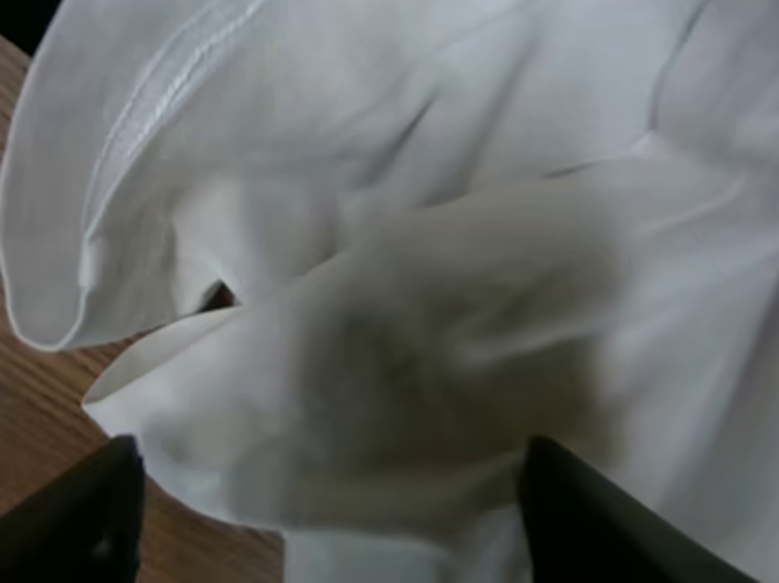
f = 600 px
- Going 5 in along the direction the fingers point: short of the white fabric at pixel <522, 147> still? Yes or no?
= no
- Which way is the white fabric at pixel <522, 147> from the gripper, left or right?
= right
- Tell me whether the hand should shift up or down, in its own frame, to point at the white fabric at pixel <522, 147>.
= up
